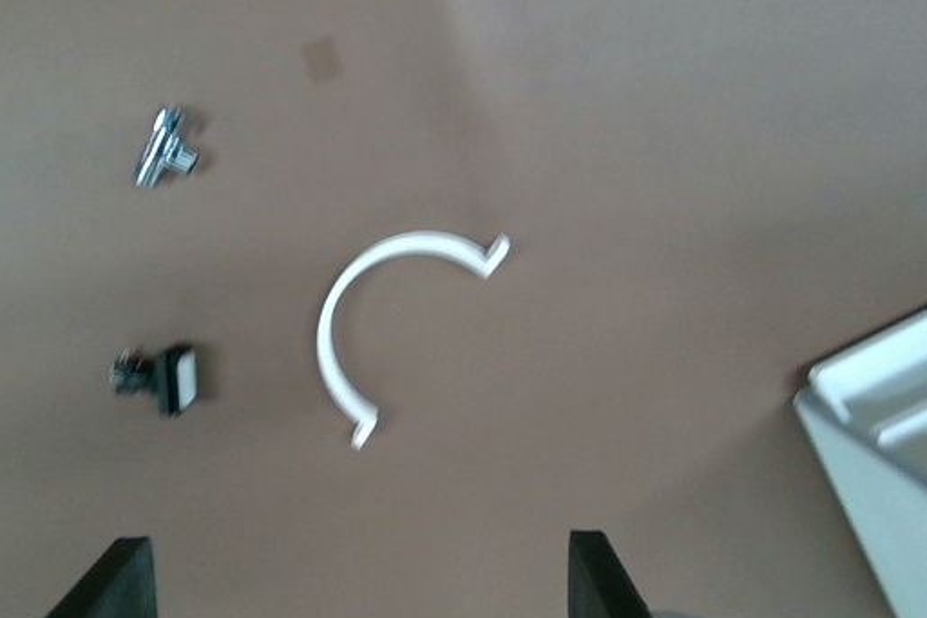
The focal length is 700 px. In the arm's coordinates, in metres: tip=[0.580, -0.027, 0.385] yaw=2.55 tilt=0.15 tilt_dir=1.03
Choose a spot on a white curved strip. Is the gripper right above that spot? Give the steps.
White curved strip: pixel (430, 243)
Where the gripper would land: (392, 245)
Gap right in the image ≈ 0.029 m
Gap up in the image ≈ 0.001 m
Image right, in the arm's axes = (cos(yaw), sin(yaw)) = (cos(2.55), sin(2.55)) = (-0.830, 0.558)
Image up, in the arm's axes = (-sin(yaw), cos(yaw)) = (-0.558, -0.830)
Move = gap right × image right + gap up × image up = 0.029 × (-0.830, 0.558) + 0.001 × (-0.558, -0.830) = (-0.025, 0.015) m
New position = tip + move = (0.580, -0.027) + (-0.025, 0.015) = (0.555, -0.012) m
Length of the move = √((-0.025)² + 0.015²) = 0.029 m
Lined up (within 0.02 m)? 0.029 ≥ 0.02, so no
